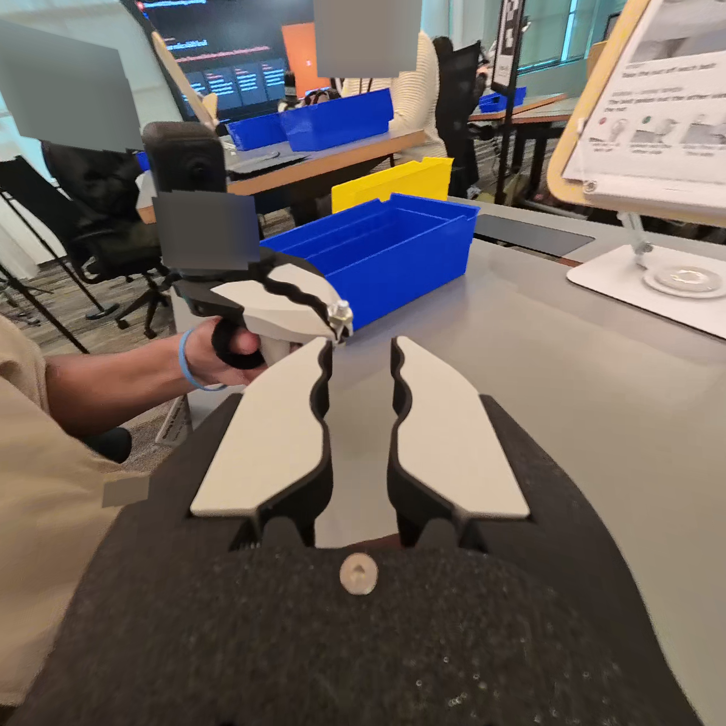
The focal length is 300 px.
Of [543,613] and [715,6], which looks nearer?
[543,613]

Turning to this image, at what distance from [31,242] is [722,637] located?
17.658ft

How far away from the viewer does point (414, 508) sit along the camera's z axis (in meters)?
0.071

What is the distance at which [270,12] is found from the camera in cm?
285.7

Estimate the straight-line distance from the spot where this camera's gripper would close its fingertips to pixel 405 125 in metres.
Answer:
1.249

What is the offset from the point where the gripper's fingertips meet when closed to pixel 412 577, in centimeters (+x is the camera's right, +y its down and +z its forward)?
(0.9, 4.4, -9.5)

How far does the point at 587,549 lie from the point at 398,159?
109.8 centimetres

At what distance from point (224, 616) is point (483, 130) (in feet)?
11.242

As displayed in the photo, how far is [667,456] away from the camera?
24.2cm

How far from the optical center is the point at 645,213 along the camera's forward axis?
0.322 meters

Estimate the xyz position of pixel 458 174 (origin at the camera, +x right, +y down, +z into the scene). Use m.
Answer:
(0.415, -0.817, 1.320)

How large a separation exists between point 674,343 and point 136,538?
46.6 cm

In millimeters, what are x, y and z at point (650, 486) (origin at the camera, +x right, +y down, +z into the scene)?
(216, 92, 229)

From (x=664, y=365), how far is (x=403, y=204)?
0.460 meters

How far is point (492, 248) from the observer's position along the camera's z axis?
568mm

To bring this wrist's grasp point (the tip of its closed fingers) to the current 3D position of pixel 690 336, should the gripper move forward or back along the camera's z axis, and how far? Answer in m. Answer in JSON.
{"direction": "forward", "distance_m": 0.187}

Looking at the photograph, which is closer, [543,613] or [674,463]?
[543,613]

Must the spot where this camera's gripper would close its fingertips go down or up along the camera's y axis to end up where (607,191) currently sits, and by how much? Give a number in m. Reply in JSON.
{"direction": "up", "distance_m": 0.175}

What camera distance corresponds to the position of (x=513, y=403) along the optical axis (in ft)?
0.997

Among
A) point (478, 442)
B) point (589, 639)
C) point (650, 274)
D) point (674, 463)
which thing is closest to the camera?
point (589, 639)

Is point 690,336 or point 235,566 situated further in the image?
point 690,336

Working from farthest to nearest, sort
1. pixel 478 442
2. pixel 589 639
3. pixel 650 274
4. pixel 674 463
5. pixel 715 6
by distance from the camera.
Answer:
1. pixel 650 274
2. pixel 715 6
3. pixel 674 463
4. pixel 478 442
5. pixel 589 639

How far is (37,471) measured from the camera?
23.7cm

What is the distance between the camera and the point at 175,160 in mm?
189

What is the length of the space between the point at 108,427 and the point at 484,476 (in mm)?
421

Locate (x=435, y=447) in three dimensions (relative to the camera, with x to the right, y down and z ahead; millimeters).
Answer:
(18, 21, 76)

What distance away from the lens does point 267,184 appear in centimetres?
71.1
